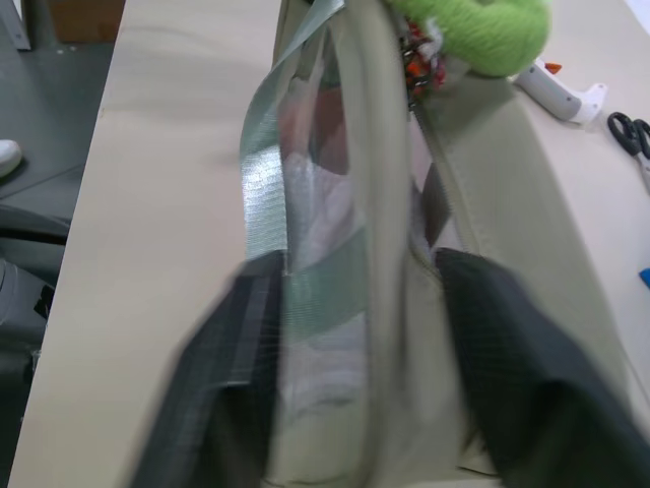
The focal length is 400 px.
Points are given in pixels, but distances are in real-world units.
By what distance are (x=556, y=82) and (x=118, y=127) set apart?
0.434 m

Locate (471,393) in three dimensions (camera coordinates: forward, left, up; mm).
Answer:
(75, -28, -28)

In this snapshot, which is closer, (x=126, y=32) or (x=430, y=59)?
(x=430, y=59)

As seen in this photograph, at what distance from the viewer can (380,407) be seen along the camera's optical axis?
0.257ft

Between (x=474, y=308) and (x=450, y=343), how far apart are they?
0.038ft

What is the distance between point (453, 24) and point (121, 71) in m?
0.294

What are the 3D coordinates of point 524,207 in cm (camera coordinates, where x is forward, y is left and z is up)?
(12.5, -6.4, 1.1)

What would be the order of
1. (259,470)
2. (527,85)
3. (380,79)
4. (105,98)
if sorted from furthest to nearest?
1. (527,85)
2. (105,98)
3. (380,79)
4. (259,470)

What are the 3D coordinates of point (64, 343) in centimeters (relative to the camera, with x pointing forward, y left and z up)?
(20.8, 13.4, -5.2)

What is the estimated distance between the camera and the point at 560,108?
1.426 ft

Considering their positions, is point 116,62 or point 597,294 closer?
point 597,294

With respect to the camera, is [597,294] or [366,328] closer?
[366,328]

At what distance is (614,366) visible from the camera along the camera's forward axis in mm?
107

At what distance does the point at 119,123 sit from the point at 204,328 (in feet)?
0.915

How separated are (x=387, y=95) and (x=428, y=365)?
71 millimetres

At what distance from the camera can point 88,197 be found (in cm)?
25.7

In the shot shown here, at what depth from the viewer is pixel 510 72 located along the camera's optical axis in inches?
5.44

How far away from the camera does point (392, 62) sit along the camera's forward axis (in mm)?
116

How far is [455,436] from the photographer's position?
78mm

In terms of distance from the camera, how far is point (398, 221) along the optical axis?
0.092m

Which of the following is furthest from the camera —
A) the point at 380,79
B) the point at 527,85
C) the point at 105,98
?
the point at 527,85

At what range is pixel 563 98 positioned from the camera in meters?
0.431

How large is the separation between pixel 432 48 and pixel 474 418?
11.1 centimetres
